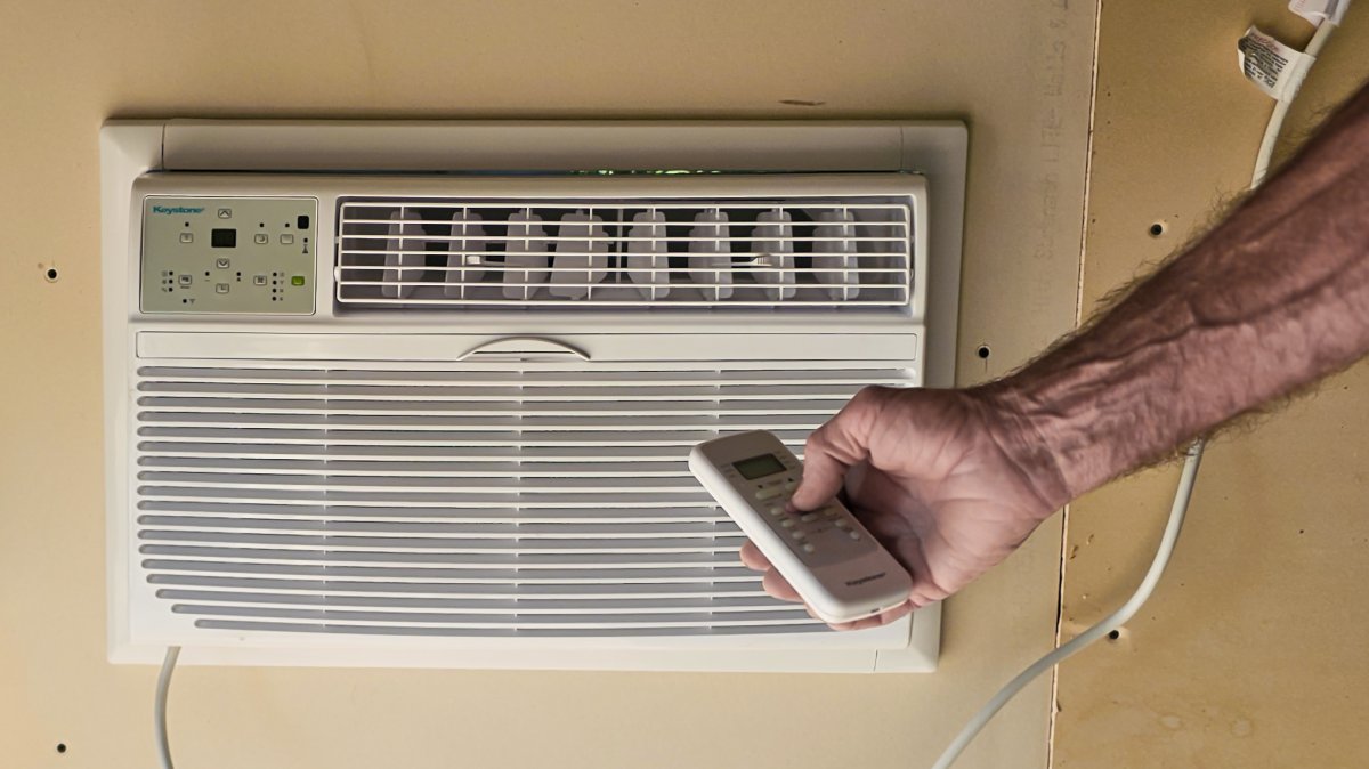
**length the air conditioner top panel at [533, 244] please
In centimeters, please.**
56.7cm

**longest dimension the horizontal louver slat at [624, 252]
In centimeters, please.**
41.9cm

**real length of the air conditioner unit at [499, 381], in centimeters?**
62.9cm

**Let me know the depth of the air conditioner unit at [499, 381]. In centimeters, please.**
107.7cm

